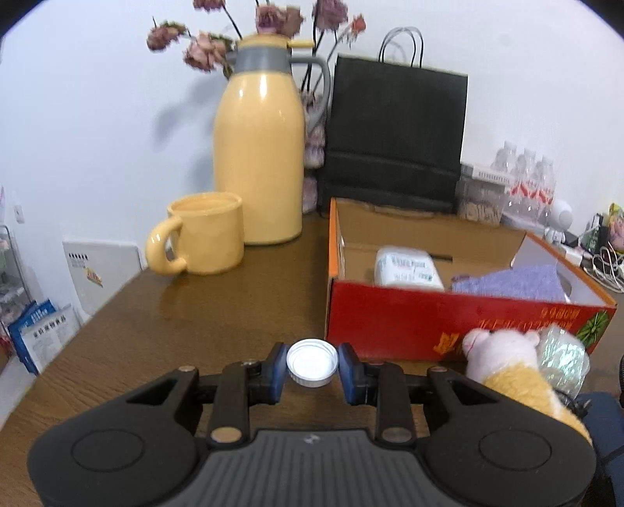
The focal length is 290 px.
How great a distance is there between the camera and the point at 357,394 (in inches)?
3.89

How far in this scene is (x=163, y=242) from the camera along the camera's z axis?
279 mm

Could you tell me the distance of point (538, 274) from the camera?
0.263 meters

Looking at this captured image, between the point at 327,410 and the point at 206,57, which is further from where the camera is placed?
the point at 206,57

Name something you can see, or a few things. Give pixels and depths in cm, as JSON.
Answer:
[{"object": "white cap", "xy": [312, 362], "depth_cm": 13.4}]

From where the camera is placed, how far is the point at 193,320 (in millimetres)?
257

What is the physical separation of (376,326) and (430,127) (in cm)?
42.7

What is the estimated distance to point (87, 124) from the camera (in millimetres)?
615

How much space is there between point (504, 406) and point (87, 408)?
9.64 inches

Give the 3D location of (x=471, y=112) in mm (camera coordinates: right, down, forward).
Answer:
(381, -403, 531)

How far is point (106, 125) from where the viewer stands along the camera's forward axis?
2.007 feet

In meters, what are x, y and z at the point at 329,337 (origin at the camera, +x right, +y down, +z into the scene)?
(0.013, 0.042, 0.214)

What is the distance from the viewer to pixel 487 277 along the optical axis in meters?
0.301

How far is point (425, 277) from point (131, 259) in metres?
0.856

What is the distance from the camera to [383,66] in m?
0.414

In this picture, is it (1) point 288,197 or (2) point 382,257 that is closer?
(2) point 382,257

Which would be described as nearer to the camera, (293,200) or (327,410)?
(327,410)

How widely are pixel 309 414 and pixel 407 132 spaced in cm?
49.0
